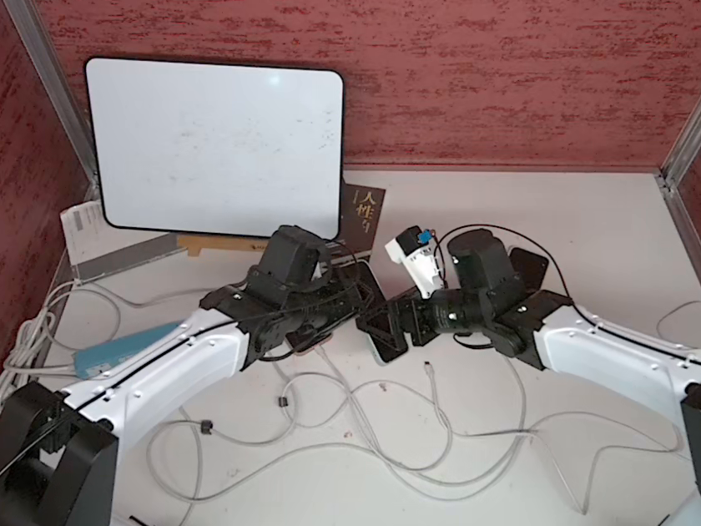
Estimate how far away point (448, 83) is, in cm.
111.2
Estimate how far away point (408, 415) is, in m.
0.909
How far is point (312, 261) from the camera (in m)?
0.693
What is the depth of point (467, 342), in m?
0.795
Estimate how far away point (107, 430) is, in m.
0.452
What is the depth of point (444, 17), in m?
1.007
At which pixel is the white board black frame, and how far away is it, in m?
(181, 146), 1.007 m
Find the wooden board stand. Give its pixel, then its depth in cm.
(194, 245), 108.8 cm
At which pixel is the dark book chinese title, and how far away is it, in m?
(362, 204), 1.160 m
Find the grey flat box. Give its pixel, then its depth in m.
(98, 252), 1.086 m
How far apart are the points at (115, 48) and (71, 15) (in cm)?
8.3
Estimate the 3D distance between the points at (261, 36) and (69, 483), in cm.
78.8
